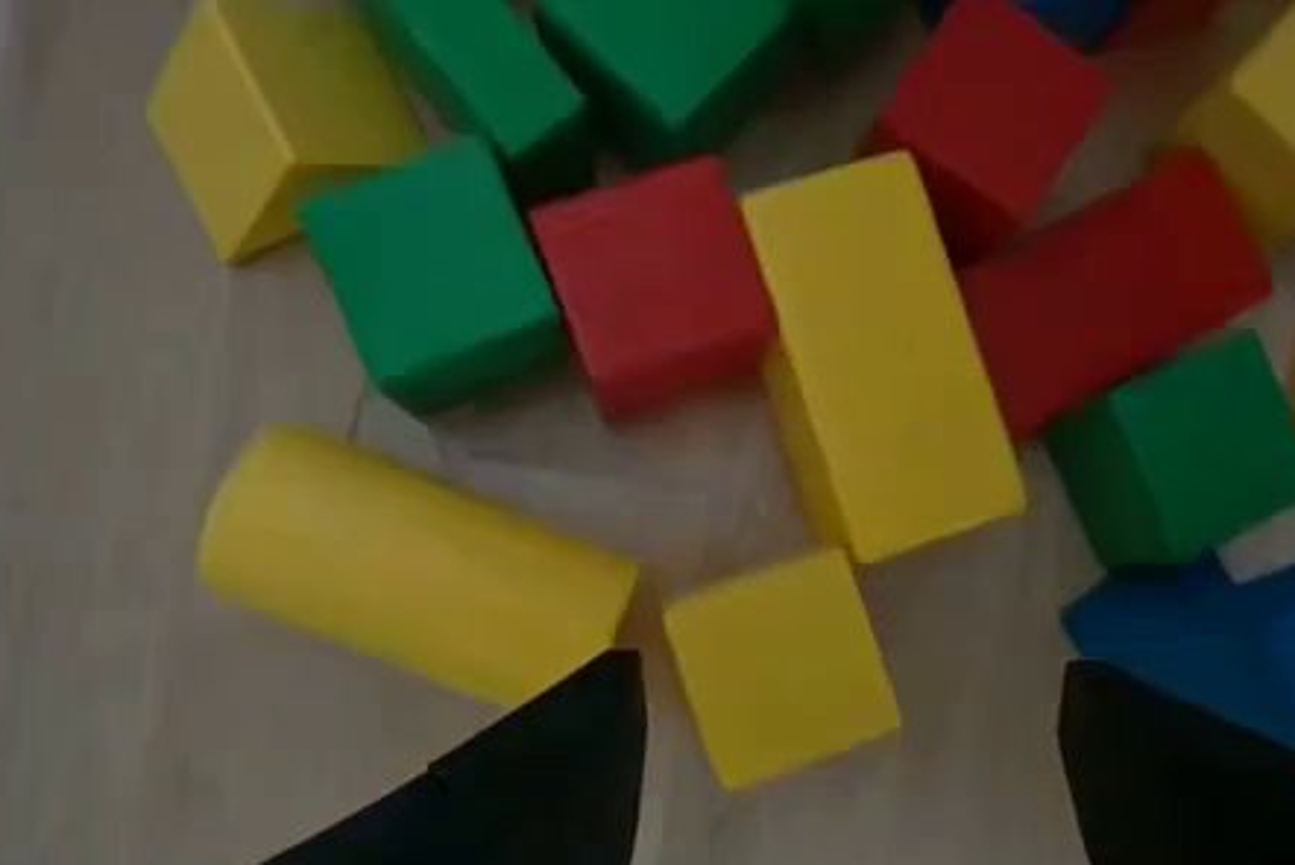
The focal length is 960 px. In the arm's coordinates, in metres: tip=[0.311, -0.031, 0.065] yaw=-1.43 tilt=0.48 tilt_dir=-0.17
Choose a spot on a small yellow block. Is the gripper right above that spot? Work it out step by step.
Small yellow block: at (777, 667)
Spot straight below the gripper: (796, 677)
Gap right in the picture: about -0.003 m
Gap up in the picture: about 0.001 m
Picture right, in the arm's axes = (cos(yaw), sin(yaw)) = (cos(-1.43), sin(-1.43)) = (0.140, -0.990)
Picture up, in the arm's axes = (-sin(yaw), cos(yaw)) = (0.990, 0.140)
Move = gap right * picture right + gap up * picture up = -0.003 * (0.140, -0.990) + 0.001 * (0.990, 0.140) = (0.001, 0.003) m
Target = tip + move = (0.311, -0.031) + (0.001, 0.003) = (0.312, -0.028) m
Length of the move = sqrt(0.001^2 + 0.003^2) = 0.003 m
Lined up (within 0.02 m)? 0.003 < 0.02, so yes
